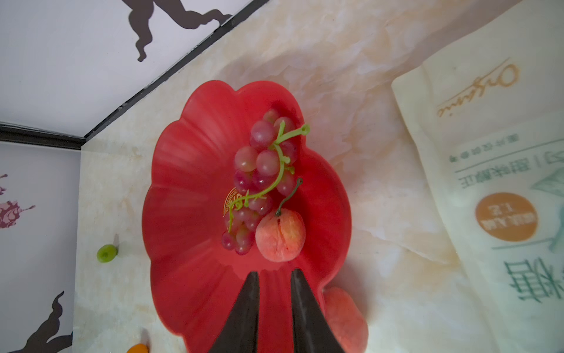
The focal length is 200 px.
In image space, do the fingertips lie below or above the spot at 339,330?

above

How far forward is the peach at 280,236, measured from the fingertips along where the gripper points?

~5.3 centimeters

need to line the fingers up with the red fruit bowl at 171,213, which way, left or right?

left

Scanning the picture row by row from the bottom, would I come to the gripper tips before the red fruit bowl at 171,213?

yes

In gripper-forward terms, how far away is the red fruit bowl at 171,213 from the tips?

~15.1 centimeters

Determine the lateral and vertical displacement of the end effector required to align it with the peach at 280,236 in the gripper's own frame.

right: 0.6 centimeters / down: 2.5 centimeters

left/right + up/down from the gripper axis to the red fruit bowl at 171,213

left: 13.6 centimeters / down: 8.3 centimeters

